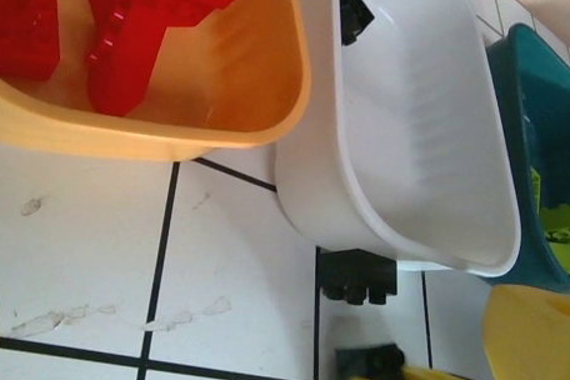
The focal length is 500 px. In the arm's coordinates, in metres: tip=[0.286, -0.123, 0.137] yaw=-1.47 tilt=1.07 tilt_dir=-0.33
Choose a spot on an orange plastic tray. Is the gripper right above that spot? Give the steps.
Orange plastic tray: at (230, 81)
Where the gripper would land: (30, 341)
Error right in the picture ~ 0.078 m
Error up in the picture ~ 0.133 m
Picture right, in the arm's axes = (cos(yaw), sin(yaw)) = (cos(-1.47), sin(-1.47)) = (0.101, -0.995)
Picture up, in the arm's axes = (-sin(yaw), cos(yaw)) = (0.995, 0.101)
Move = error right * picture right + error up * picture up = 0.078 * (0.101, -0.995) + 0.133 * (0.995, 0.101) = (0.140, -0.064) m
Target = tip + move = (0.286, -0.123) + (0.140, -0.064) = (0.426, -0.187) m
Length of the move = sqrt(0.140**2 + (-0.064)**2) = 0.154 m
Lined up (within 0.02 m)? 0.154 >= 0.02, so no
